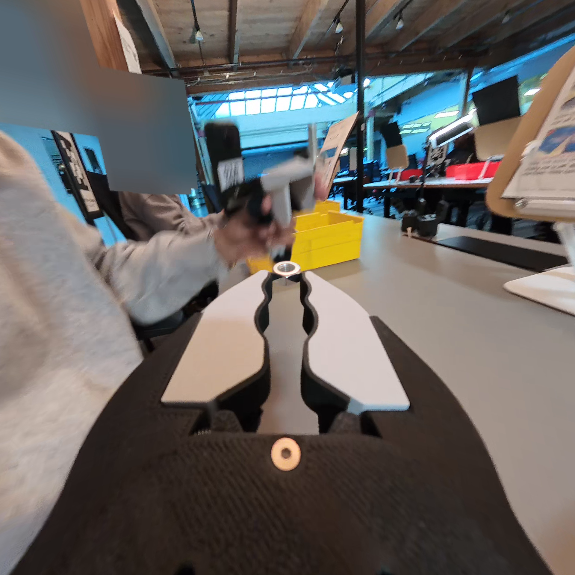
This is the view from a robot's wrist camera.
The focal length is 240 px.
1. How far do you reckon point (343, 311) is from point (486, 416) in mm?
225
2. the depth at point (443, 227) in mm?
795
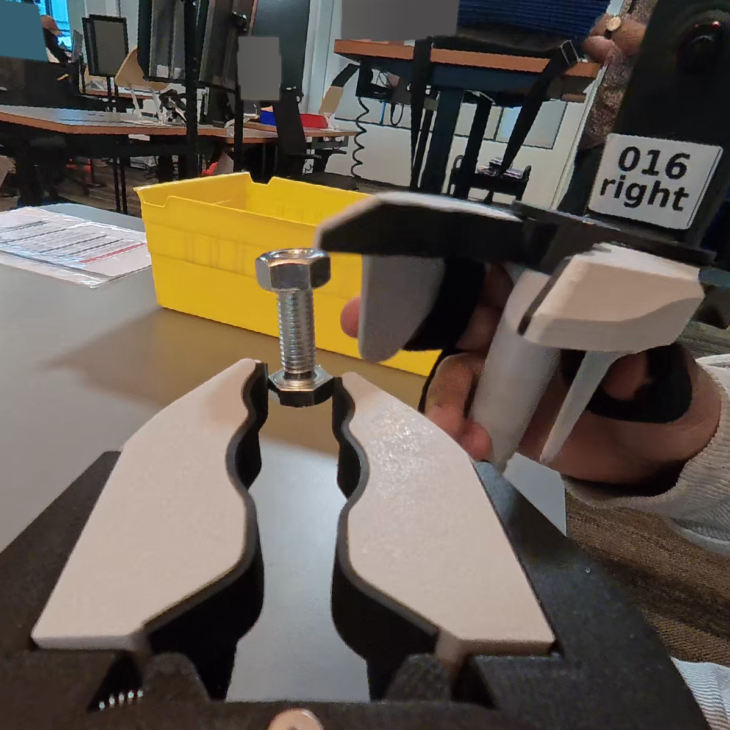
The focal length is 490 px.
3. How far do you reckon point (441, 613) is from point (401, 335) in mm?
120
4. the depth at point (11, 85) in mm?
2745
